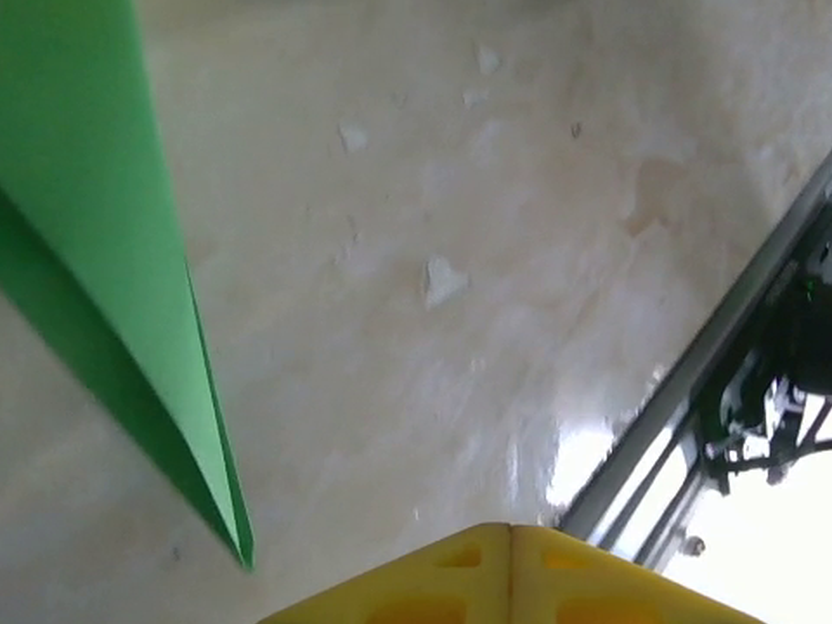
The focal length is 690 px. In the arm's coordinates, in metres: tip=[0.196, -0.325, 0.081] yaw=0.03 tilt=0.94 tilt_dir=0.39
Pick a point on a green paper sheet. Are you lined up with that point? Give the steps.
Green paper sheet: at (68, 205)
Where the gripper would land, going straight down: (241, 447)
Offset right in the picture: about -0.028 m
Offset up in the picture: about 0.048 m
Picture right, in the arm's axes = (cos(yaw), sin(yaw)) = (cos(0.03), sin(0.03)) = (1.000, 0.030)
Picture up, in the arm's axes = (-sin(yaw), cos(yaw)) = (-0.030, 1.000)
Move = offset right * picture right + offset up * picture up = -0.028 * (1.000, 0.030) + 0.048 * (-0.030, 1.000) = (-0.029, 0.047) m
Target = tip + move = (0.196, -0.325) + (-0.029, 0.047) = (0.167, -0.278) m
Distance to move = sqrt((-0.029)^2 + 0.047^2) = 0.055 m
Lined up (within 0.02 m)? 0.055 >= 0.02, so no
